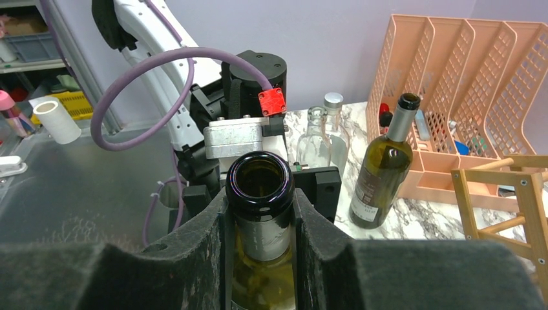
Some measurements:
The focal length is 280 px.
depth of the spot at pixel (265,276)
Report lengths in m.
Looks like 0.14 m.
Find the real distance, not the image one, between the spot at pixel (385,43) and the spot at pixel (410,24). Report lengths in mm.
It comes to 66 mm.
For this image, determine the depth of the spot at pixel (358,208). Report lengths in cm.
53 cm or so.
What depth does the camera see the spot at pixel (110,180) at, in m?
I'd say 0.66 m.
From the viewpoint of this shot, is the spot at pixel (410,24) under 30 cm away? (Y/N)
N
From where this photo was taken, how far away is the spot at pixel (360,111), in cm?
I'd say 84 cm.
